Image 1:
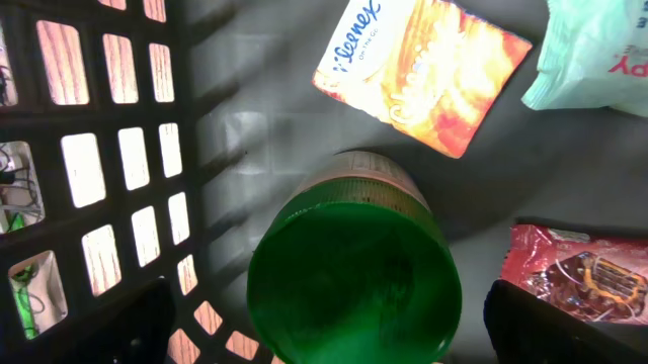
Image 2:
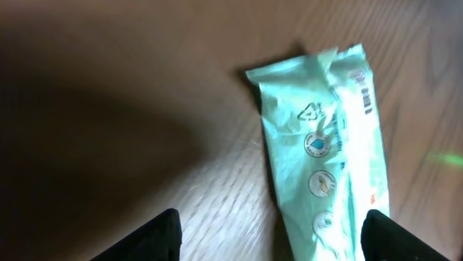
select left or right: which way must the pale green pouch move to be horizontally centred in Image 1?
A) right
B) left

B

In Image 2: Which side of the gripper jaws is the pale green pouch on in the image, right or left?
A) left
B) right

B

